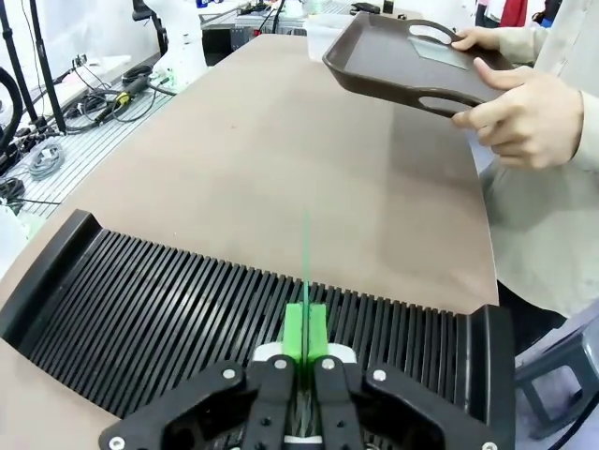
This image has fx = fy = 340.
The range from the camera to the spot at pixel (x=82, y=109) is 88.0 cm.
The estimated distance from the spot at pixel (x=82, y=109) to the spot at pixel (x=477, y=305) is 116.5 cm.
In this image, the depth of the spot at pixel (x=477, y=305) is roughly 32.0 cm.
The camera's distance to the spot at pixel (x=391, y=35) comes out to 50.3 cm.
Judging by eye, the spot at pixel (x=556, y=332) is 114.9 cm from the camera.
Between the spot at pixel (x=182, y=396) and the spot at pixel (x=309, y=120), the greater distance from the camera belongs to the spot at pixel (x=309, y=120).
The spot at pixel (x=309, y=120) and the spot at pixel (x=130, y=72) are 91.5 cm apart.
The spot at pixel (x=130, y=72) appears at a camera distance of 105.1 cm.
